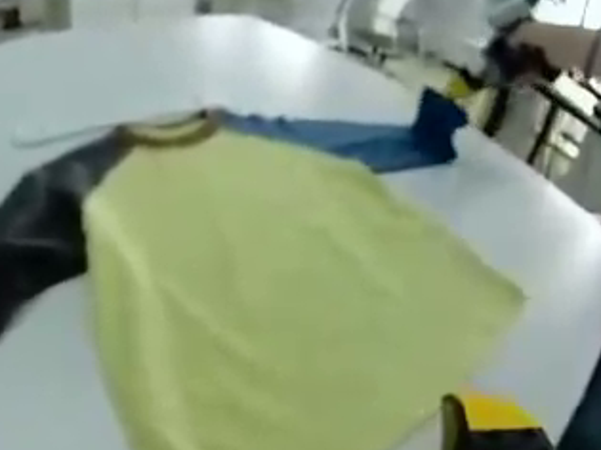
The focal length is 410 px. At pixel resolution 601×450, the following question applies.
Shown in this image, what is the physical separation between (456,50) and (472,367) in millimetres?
4733

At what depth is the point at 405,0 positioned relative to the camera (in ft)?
12.54

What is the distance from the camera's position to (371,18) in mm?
3503

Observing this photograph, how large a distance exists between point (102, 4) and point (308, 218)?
215.8 cm

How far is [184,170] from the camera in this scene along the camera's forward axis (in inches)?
15.95

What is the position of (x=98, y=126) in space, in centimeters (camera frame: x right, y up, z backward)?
(-24.7, 12.6, -44.9)

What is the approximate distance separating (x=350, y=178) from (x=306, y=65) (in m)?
0.43

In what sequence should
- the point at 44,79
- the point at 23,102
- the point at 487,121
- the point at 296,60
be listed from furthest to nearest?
the point at 487,121
the point at 296,60
the point at 44,79
the point at 23,102

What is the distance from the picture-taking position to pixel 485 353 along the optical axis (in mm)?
306

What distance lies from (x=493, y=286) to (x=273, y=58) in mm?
635

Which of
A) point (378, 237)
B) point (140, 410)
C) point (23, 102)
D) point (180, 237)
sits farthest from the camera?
point (23, 102)

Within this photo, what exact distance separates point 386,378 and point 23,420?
0.787 feet

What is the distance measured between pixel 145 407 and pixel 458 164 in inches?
20.79

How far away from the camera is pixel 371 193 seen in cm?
44.7

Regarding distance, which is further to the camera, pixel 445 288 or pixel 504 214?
pixel 504 214

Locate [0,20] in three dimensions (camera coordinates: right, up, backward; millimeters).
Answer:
(-3023, 2272, -3023)

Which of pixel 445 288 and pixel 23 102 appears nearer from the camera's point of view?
pixel 445 288

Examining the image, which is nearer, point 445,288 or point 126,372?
point 126,372

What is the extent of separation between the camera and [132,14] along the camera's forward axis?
6.491 ft

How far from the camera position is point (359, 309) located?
1.030ft

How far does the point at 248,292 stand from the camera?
30.2 cm

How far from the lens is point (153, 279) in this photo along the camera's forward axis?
288mm

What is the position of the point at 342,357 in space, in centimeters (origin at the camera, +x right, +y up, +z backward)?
(3.2, -9.2, -27.6)
